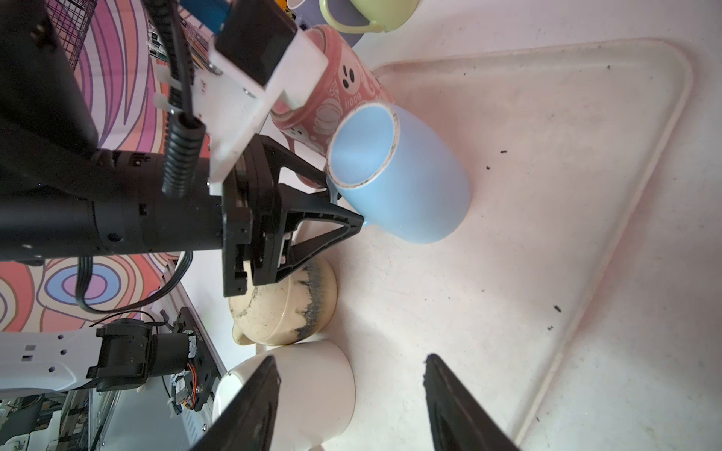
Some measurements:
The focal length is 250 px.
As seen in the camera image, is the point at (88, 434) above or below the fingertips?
below
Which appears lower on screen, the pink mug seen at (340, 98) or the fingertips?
the fingertips
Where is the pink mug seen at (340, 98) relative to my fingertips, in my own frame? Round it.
0 inches left, 3 inches up, 6 inches forward
